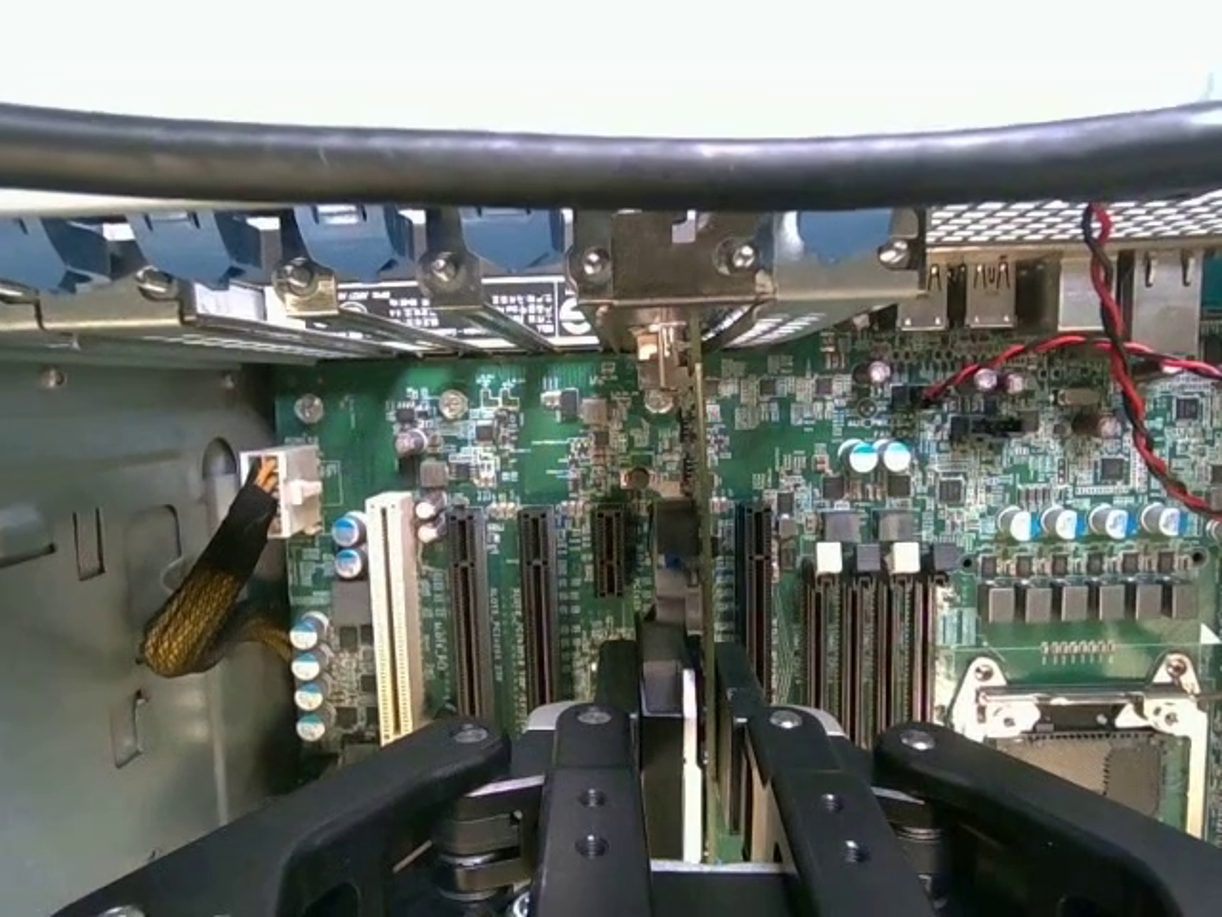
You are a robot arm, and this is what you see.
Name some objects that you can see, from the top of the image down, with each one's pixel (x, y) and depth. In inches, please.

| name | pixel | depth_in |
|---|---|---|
| blue plastic clip | [352, 241] | 3.6 |
| blue plastic clip | [516, 241] | 3.6 |
| blue plastic clip | [210, 249] | 3.6 |
| blue plastic clip | [39, 255] | 3.6 |
| white power connector | [298, 467] | 8.0 |
| black expansion slot | [608, 522] | 8.3 |
| black expansion slot | [753, 524] | 8.2 |
| black expansion slot | [535, 526] | 8.3 |
| blue silver capacitor | [350, 532] | 8.4 |
| white expansion slot | [392, 547] | 8.2 |
| green motherboard | [886, 553] | 8.1 |
| blue silver capacitor | [350, 564] | 8.4 |
| black expansion slot | [468, 579] | 8.4 |
| black expansion slot | [818, 593] | 8.4 |
| blue silver capacitor | [310, 631] | 8.5 |
| black memory slot | [921, 660] | 8.5 |

